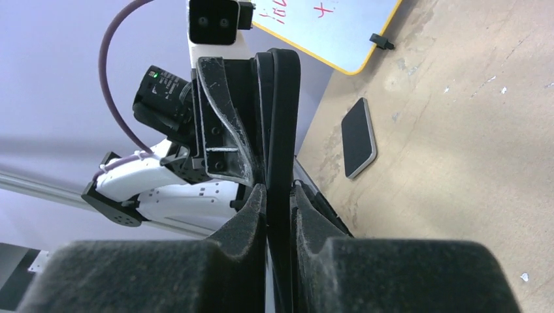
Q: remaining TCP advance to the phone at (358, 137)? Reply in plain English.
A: Estimated 24.1 cm.
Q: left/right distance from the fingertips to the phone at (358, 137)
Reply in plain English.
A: 12.8 cm right, more or less.
